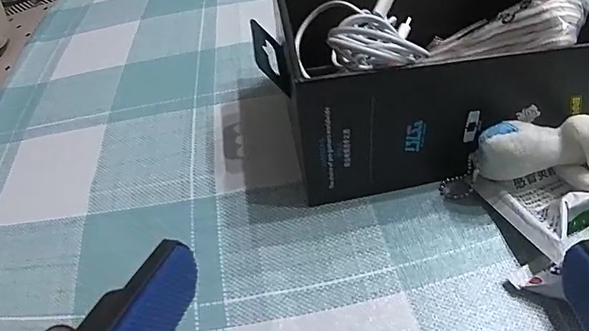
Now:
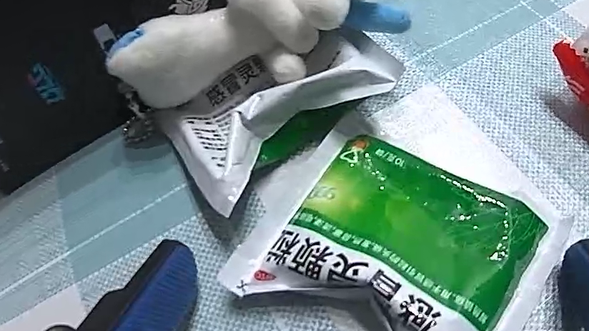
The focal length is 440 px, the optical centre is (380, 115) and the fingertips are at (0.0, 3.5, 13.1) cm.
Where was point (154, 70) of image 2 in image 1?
[517, 158]
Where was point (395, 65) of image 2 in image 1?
out of view
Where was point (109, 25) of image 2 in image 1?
[480, 112]
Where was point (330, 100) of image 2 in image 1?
out of view
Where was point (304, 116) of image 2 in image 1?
[586, 213]
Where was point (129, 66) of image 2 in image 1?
[504, 150]
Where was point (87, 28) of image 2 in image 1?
[466, 110]
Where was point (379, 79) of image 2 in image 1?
out of view
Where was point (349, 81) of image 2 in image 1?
out of view
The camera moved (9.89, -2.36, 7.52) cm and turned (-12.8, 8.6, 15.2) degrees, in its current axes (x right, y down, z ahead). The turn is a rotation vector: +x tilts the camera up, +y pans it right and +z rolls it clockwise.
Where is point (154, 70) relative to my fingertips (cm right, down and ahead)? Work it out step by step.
Same point in image 1: (517, 158)
Lens distortion: too large to triangulate
Depth by eye ~ 12.3 cm
Right of the camera ~ -7.0 cm
Down from the camera ~ -1.4 cm
Offset = (right, down, depth) - fingertips = (-7.0, -1.4, 12.3) - (0.0, 3.5, 13.1) = (-7.0, -4.9, -0.8) cm
Between the fingers? no
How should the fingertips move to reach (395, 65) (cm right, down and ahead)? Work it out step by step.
Same point in image 1: out of view, so can't triangulate
Depth by eye ~ 14.2 cm
Right of the camera = (x - centre x) * depth / focal length = (395 - 380) * 14.2 / 440 = 0.5 cm
Down from the camera = (y - centre y) * depth / focal length = (65 - 115) * 14.2 / 440 = -1.6 cm
Offset = (right, down, depth) - fingertips = (0.5, -1.6, 14.2) - (0.0, 3.5, 13.1) = (0.5, -5.1, 1.1) cm
Between the fingers? no
